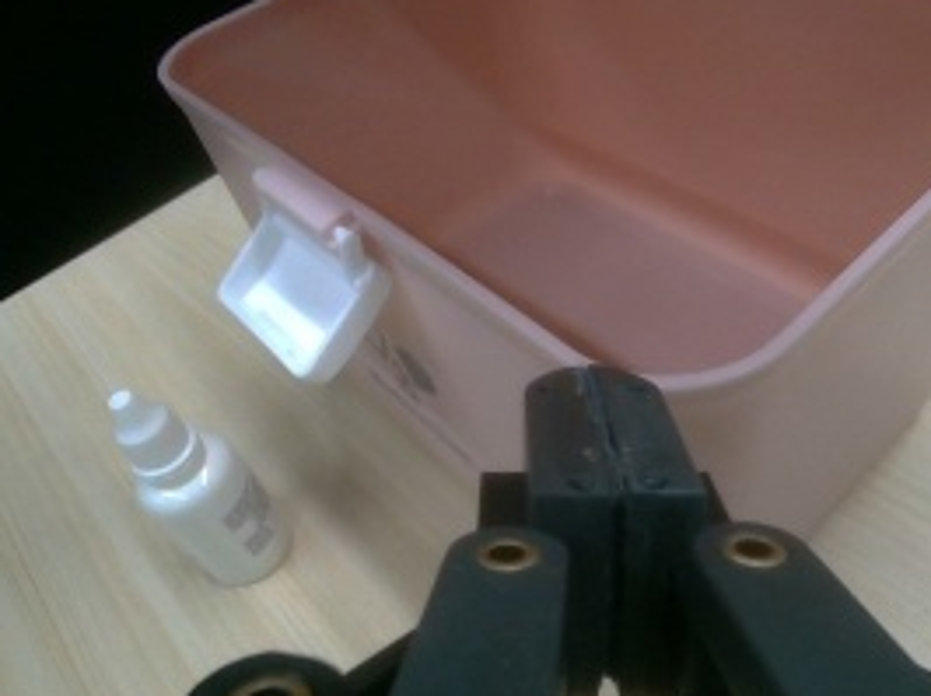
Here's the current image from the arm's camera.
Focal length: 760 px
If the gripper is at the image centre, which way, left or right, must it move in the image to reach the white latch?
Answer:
Left.
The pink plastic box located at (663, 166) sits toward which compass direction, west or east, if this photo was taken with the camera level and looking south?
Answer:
West.
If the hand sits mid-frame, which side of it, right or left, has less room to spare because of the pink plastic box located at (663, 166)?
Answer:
Right.
